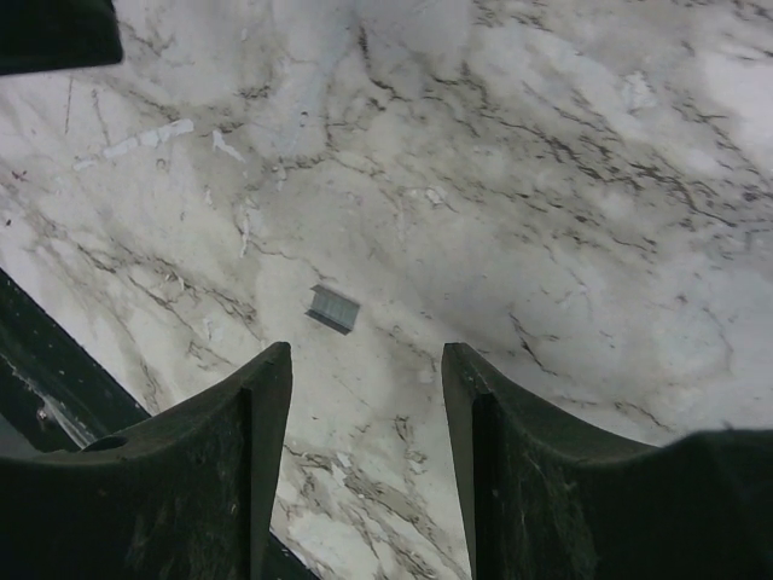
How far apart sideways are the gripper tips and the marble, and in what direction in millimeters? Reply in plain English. The arm's lateral step to align the jaws with the marble is 54 mm to the right.
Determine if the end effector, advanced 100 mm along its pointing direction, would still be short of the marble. No
